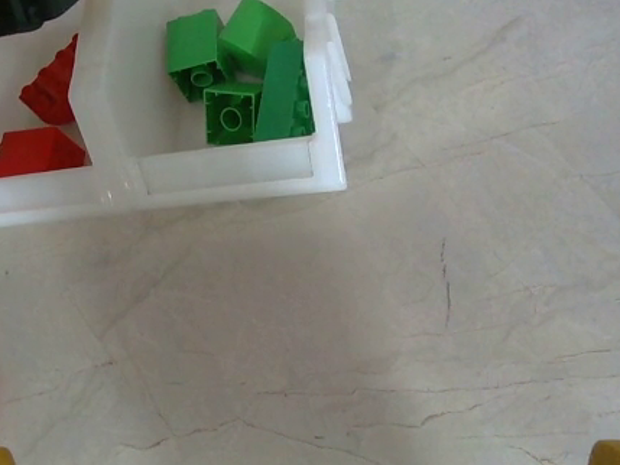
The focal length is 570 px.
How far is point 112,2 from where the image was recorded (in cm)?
30.0

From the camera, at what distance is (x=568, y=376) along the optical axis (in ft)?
0.82

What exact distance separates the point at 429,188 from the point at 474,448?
0.426ft

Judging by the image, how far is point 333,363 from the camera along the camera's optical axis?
278mm

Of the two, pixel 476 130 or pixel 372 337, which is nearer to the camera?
pixel 372 337

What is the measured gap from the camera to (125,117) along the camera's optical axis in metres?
0.29

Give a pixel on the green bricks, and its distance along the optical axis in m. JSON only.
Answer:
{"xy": [240, 72], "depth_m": 0.346}

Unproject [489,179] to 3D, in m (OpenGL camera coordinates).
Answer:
(0.091, 0.027, -0.294)

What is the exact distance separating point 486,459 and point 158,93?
259 mm

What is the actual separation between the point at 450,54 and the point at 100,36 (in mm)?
190

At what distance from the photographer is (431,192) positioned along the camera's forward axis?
0.30 m

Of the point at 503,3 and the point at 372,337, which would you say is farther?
the point at 503,3

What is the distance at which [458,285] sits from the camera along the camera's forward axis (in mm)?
278

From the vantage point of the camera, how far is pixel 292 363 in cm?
28.3

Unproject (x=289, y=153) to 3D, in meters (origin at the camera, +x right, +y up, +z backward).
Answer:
(-0.010, 0.038, -0.280)

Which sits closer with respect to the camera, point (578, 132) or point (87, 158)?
point (578, 132)

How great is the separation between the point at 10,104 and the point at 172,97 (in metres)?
0.13

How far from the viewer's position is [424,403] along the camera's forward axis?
260mm
